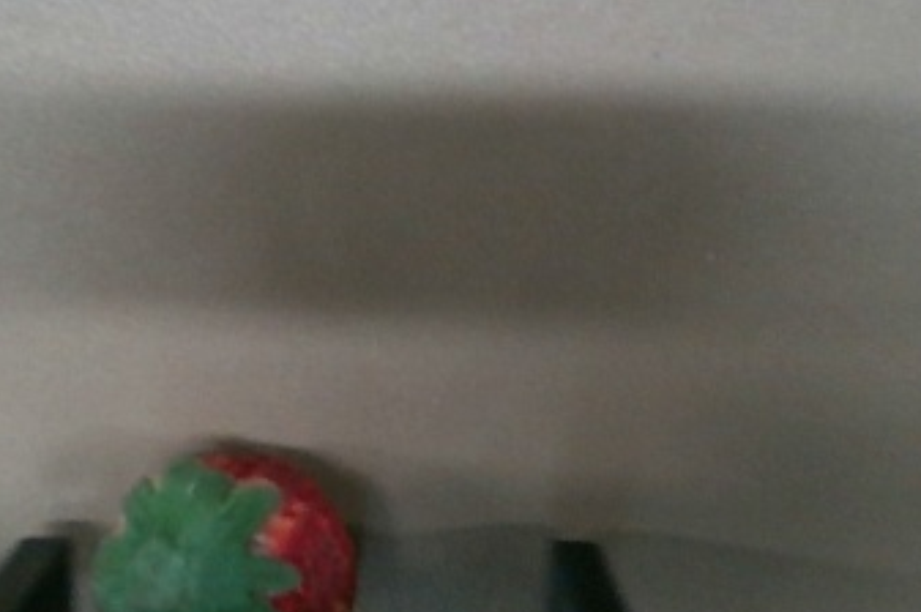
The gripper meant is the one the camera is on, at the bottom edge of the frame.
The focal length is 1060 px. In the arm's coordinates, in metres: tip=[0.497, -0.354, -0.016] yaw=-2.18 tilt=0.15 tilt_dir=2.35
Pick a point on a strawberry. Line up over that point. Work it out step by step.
Strawberry: pixel (225, 583)
Going straight down, the gripper lands at: (308, 584)
Offset right in the image: about -0.007 m
Offset up in the image: about 0.020 m
Image right, in the arm's axes = (cos(yaw), sin(yaw)) = (cos(-2.18), sin(-2.18)) = (-0.572, -0.820)
Image up, in the arm's axes = (-sin(yaw), cos(yaw)) = (0.820, -0.572)
Move = offset right * image right + offset up * image up = -0.007 * (-0.572, -0.820) + 0.020 * (0.820, -0.572) = (0.020, -0.006) m
Target = tip + move = (0.497, -0.354) + (0.020, -0.006) = (0.517, -0.360) m
Length of the move = sqrt(0.020^2 + (-0.006)^2) = 0.021 m
Lined up before the move (within 0.02 m)? 0.021 >= 0.02, so no
